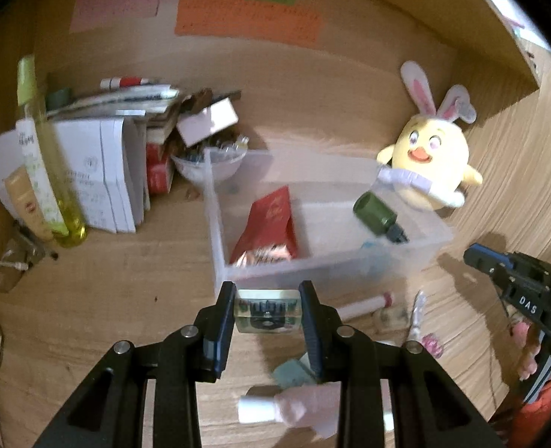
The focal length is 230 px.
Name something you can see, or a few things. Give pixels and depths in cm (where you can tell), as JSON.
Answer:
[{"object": "clear plastic bin", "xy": [217, 212]}, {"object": "pink tube", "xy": [298, 402], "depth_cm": 12.1}, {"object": "dark green bottle", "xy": [379, 214], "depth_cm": 27.9}, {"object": "red packet", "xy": [270, 221], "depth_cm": 24.1}, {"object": "tall yellow-green bottle", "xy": [49, 163]}, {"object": "white stick", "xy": [362, 306], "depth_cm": 19.9}]

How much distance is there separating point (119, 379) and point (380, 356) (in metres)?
0.09

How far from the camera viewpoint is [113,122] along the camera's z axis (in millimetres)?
148

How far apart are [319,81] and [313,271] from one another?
312mm

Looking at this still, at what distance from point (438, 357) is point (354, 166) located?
27.1 centimetres

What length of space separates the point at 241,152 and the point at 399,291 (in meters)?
0.24

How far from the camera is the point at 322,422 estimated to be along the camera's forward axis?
0.375 ft

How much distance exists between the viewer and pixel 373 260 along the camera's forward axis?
17.7 centimetres

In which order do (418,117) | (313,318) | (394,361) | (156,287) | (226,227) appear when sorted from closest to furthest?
(394,361), (313,318), (156,287), (226,227), (418,117)

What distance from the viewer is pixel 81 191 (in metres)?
0.18

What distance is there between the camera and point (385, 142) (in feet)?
1.38

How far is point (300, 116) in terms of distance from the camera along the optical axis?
13.94 inches

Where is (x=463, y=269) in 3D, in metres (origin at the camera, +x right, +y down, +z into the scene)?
(0.316, 0.073, 0.285)

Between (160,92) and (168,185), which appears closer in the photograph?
(160,92)

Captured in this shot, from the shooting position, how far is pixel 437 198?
0.991 ft

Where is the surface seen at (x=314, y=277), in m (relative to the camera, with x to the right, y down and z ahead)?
(0.029, 0.040, 0.166)

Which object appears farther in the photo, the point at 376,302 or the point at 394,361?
the point at 376,302

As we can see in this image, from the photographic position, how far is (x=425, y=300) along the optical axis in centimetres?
22.0
